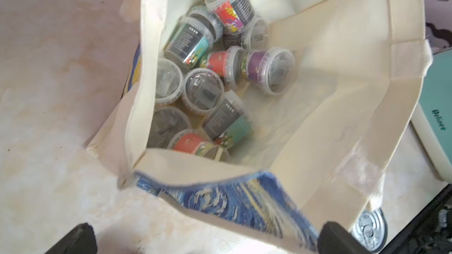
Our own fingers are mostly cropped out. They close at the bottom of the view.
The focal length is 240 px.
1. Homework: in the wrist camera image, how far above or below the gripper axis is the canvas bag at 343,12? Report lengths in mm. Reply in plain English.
Move 46 millimeters up.
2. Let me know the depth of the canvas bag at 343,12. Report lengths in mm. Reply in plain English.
The depth is 316 millimeters.
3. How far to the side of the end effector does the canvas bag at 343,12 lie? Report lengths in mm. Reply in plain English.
184 millimeters right, more or less.
